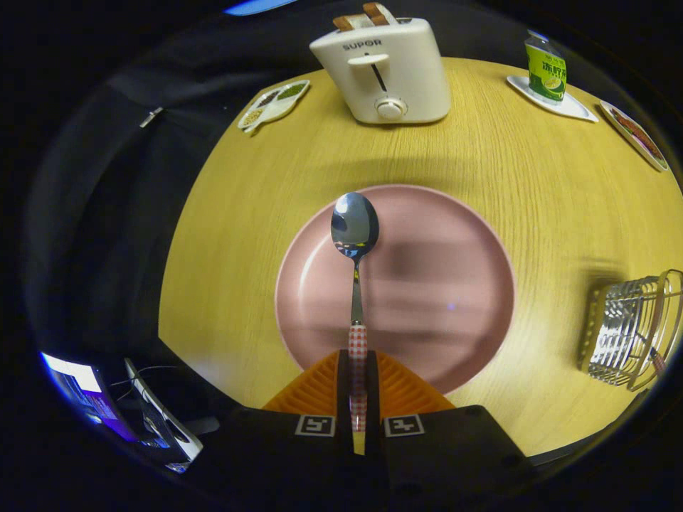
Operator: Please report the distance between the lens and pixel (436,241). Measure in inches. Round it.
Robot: 7 in
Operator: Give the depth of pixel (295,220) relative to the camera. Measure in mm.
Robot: 263 mm
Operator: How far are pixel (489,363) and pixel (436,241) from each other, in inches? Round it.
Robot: 5 in
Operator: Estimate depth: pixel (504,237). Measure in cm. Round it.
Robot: 17 cm
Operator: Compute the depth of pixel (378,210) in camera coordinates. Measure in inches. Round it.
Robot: 8 in
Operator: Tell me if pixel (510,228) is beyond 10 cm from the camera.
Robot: yes
